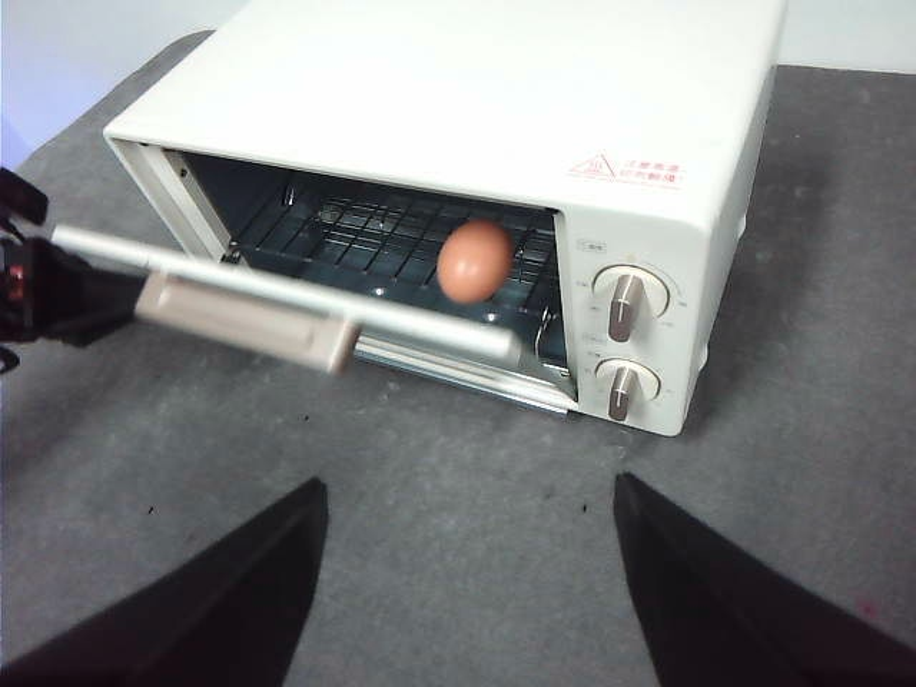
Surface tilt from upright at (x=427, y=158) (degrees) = 89
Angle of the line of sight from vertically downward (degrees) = 39
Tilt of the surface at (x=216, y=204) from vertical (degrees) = 6
